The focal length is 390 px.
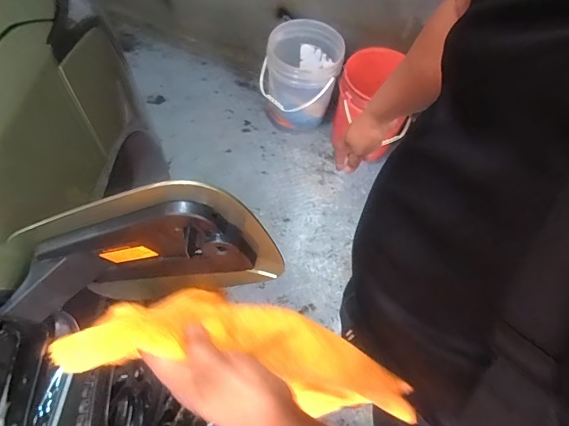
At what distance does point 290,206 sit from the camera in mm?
1583

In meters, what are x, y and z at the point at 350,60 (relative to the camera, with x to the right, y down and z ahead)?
(0.242, -0.567, 1.475)

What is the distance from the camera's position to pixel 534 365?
8.30 inches

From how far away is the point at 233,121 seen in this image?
68.02 inches

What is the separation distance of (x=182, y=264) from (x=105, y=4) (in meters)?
2.082

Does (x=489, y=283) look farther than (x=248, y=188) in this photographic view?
No

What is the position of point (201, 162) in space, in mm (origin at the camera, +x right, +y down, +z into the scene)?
(-362, -215, 1667)

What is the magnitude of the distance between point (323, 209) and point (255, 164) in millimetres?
358

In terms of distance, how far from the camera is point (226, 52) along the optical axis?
6.427 ft

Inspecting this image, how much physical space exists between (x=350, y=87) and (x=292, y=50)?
35.5 centimetres

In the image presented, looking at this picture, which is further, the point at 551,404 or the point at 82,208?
the point at 82,208

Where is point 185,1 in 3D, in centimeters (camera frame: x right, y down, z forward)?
(-42.9, -91.7, 169.5)

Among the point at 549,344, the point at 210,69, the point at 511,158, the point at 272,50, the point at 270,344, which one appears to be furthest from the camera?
the point at 210,69

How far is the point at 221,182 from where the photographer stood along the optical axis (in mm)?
1627

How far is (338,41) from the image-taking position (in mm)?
1539

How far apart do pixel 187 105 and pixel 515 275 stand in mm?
1755

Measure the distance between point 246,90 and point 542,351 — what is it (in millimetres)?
1783

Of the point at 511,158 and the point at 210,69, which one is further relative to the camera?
the point at 210,69

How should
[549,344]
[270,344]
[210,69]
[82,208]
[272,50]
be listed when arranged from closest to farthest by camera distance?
[549,344]
[82,208]
[270,344]
[272,50]
[210,69]

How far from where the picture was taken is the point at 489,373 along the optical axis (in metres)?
0.248

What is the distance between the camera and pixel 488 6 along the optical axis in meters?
0.261

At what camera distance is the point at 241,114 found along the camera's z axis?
173.3cm

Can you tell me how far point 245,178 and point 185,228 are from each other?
1327 mm
